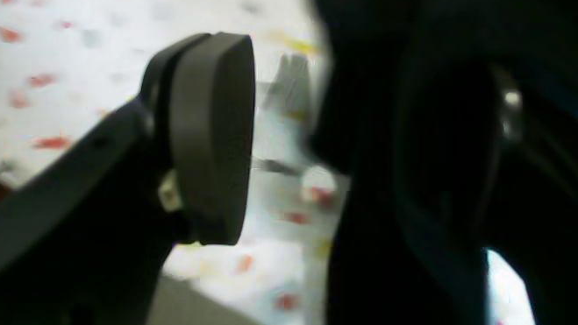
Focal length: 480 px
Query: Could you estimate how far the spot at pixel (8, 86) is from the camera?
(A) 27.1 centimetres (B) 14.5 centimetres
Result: A
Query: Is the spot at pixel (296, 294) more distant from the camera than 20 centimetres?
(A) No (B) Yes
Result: B
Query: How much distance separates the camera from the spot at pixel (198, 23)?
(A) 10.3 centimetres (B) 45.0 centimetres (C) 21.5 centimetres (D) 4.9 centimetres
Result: C
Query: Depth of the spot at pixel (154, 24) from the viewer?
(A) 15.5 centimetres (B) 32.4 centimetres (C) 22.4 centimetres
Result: C
